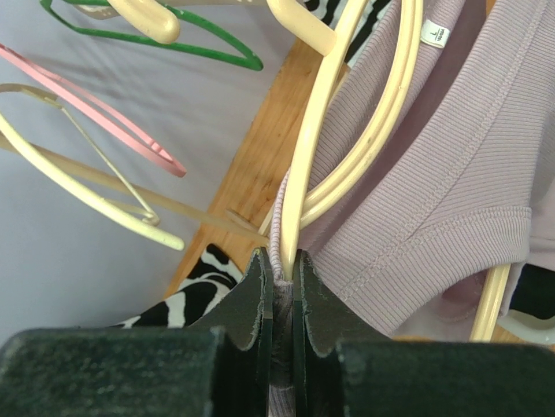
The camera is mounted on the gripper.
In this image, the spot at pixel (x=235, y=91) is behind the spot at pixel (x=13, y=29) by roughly 0.282 metres.
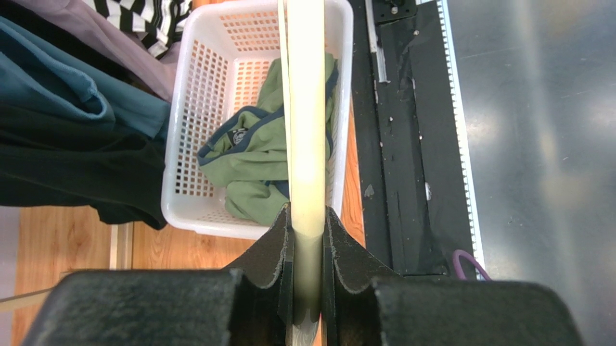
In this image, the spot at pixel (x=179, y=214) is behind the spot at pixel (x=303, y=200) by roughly 0.353 metres.
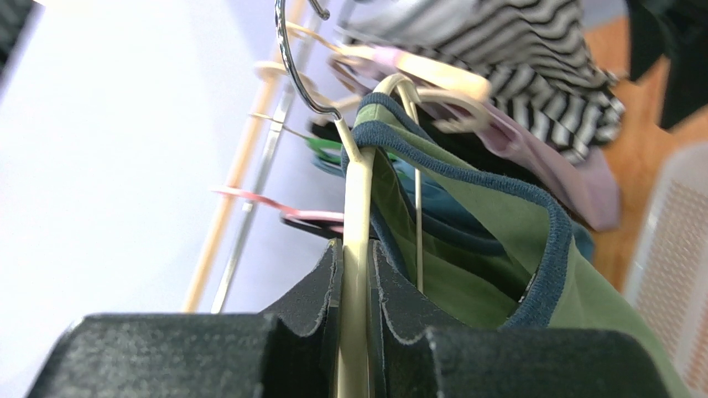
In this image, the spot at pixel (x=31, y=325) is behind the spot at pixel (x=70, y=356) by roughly 0.540 metres.
